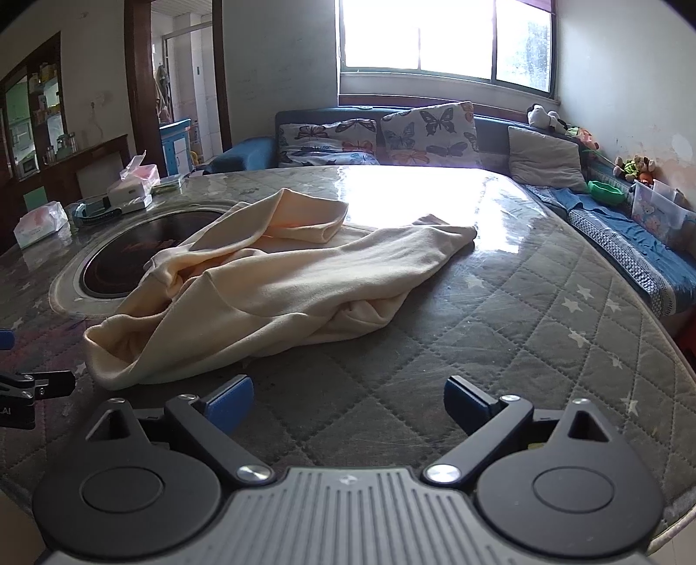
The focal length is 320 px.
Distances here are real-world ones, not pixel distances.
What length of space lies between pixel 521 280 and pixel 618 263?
1311 mm

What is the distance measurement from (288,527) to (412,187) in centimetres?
54.2

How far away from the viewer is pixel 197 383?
19.2 cm

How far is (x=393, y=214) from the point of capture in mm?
416

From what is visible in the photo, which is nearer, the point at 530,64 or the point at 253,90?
the point at 253,90

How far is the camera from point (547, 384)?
0.613 feet

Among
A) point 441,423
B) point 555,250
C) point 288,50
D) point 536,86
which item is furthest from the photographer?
point 536,86

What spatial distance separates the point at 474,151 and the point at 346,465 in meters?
2.103

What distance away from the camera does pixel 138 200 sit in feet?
1.630

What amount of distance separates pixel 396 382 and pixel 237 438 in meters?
0.103

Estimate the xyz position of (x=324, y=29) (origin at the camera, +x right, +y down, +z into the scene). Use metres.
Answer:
(-0.159, -1.805, 1.564)

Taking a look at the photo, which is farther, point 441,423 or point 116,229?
point 116,229

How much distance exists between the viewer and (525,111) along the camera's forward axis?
7.452 feet

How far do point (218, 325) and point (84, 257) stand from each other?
0.372 metres

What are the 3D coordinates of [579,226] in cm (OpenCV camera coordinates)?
(120.0, -39.6, 133.5)

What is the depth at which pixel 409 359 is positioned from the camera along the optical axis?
0.212 meters

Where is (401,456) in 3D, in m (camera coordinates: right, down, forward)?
(0.028, 0.082, 0.157)

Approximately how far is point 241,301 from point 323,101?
7.086 ft

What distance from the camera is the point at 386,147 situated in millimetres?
1847

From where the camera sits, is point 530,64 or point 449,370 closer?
point 449,370

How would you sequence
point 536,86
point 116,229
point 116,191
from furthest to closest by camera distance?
1. point 536,86
2. point 116,191
3. point 116,229

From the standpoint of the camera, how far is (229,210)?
419 millimetres

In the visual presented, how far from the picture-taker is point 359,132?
70.93 inches
